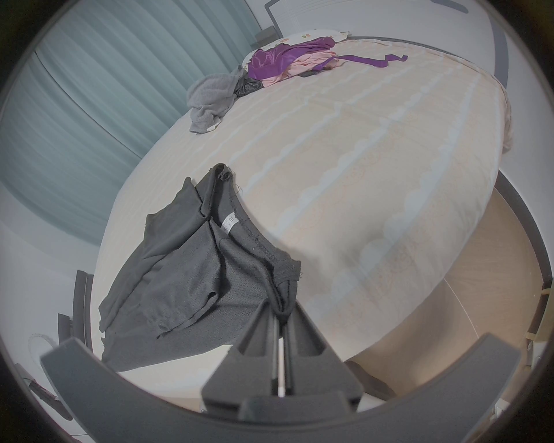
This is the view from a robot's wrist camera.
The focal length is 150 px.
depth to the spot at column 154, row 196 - 32.6 centimetres
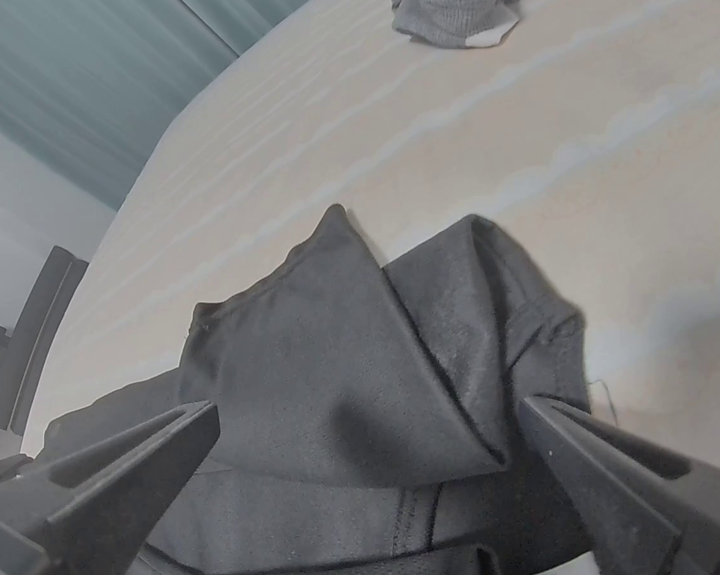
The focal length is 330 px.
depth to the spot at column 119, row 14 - 94.6 centimetres
